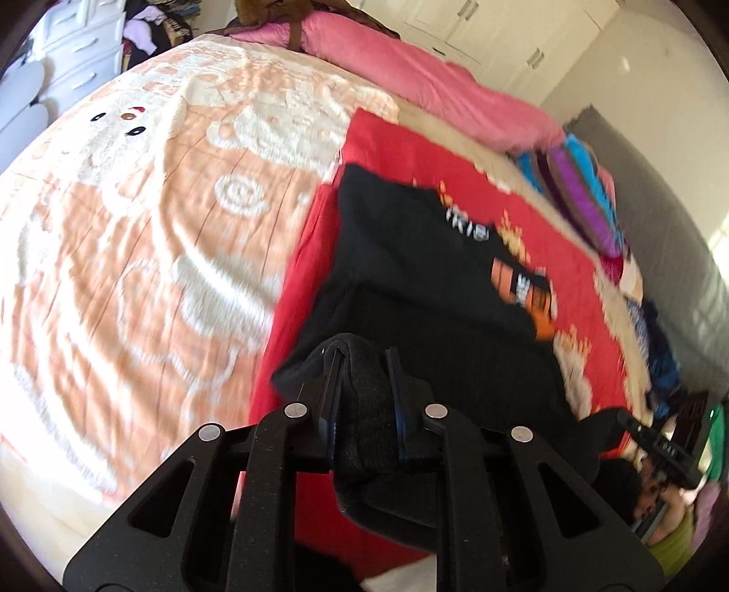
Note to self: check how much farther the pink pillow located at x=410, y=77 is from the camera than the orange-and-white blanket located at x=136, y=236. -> 17.3 in
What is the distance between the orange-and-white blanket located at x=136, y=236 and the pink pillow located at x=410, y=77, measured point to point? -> 31.9 in
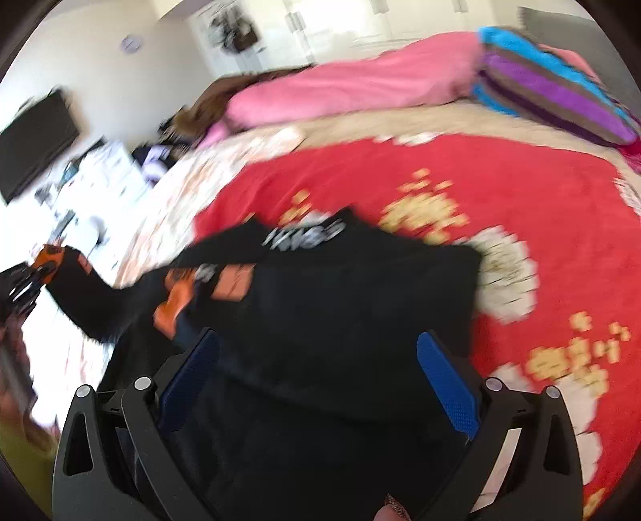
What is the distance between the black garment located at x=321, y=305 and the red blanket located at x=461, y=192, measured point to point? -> 8.7 in
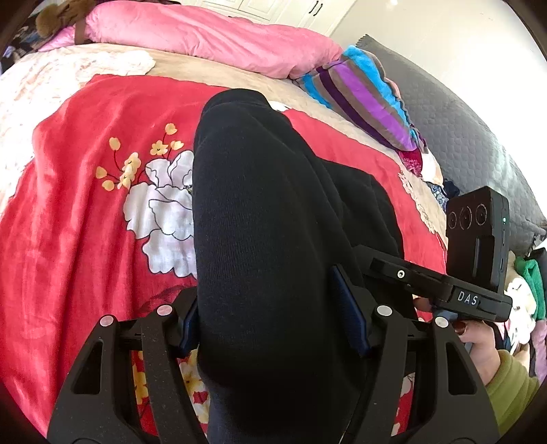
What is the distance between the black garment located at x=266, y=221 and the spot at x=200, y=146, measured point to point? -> 2.7 in
